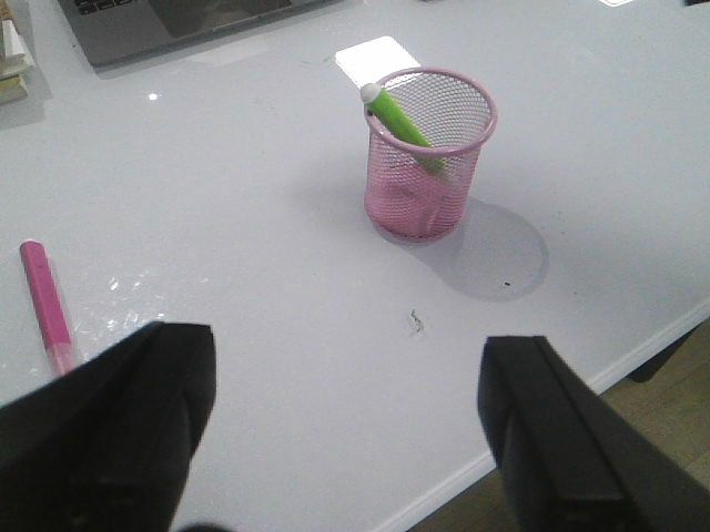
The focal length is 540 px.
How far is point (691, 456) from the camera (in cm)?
104.2
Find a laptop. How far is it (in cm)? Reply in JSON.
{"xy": [114, 30], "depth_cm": 56.2}
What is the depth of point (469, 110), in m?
0.386
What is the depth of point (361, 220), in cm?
43.2
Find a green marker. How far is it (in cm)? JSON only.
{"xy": [378, 100], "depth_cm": 34.5}
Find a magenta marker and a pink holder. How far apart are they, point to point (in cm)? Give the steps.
Magenta marker: at (48, 307), depth: about 36.6 cm
Pink holder: at (417, 183), depth: about 36.8 cm
Difference in the image plane: about 26.1 cm
Depth difference = 36.8 - 36.6 = 0.2 cm
Distance = sqrt(difference in the image plane^2 + depth difference^2) = sqrt(26.1^2 + 0.2^2) = 26.1 cm
